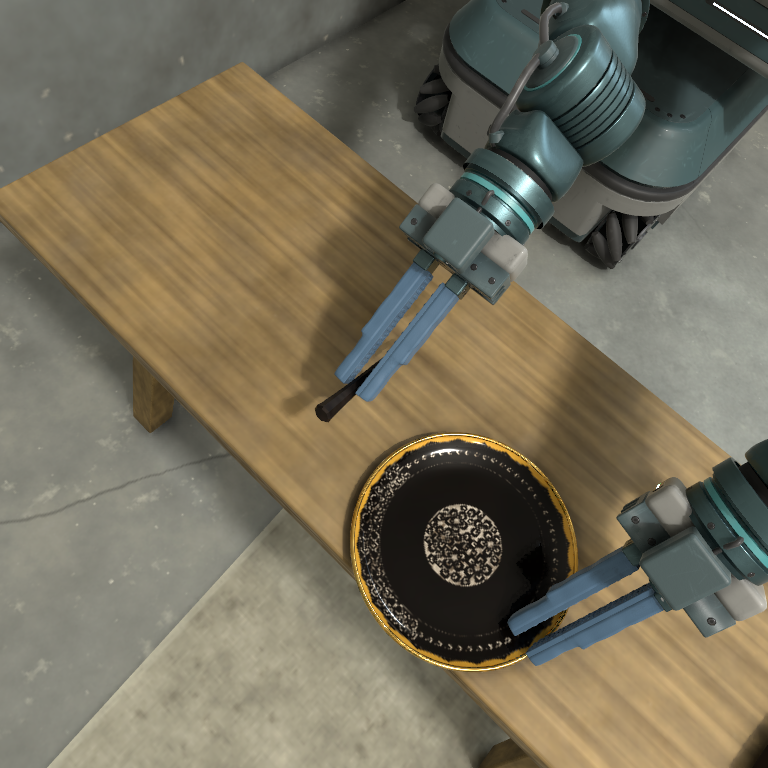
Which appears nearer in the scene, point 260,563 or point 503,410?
point 503,410

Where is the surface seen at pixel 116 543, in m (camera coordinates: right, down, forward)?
(-0.335, 0.200, 0.721)

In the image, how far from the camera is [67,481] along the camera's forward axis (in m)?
0.744

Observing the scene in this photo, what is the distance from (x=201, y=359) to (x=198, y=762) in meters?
0.471

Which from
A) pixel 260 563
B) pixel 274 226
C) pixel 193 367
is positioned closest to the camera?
pixel 193 367

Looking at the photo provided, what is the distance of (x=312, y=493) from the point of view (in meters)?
0.439

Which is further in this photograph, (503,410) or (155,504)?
(155,504)

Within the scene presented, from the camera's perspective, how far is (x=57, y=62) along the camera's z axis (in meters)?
0.788

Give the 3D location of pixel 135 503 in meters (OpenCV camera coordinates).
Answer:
(-0.321, 0.155, 0.744)

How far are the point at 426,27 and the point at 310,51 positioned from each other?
10.76 inches

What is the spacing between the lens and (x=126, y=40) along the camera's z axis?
0.841 meters

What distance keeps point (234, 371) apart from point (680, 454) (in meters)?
0.386

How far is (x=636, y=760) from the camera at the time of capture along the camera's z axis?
39.3 centimetres

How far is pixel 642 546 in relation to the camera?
0.348m

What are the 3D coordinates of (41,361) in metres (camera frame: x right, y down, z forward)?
(-0.480, -0.032, 0.806)

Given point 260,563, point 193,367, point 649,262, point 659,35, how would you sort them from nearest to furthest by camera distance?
1. point 193,367
2. point 260,563
3. point 659,35
4. point 649,262

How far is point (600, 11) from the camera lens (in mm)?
375

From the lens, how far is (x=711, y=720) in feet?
1.346

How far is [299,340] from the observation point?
493mm

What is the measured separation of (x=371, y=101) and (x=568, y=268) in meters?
0.503

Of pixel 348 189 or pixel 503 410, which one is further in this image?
pixel 348 189

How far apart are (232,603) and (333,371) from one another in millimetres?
386

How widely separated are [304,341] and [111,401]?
0.437m
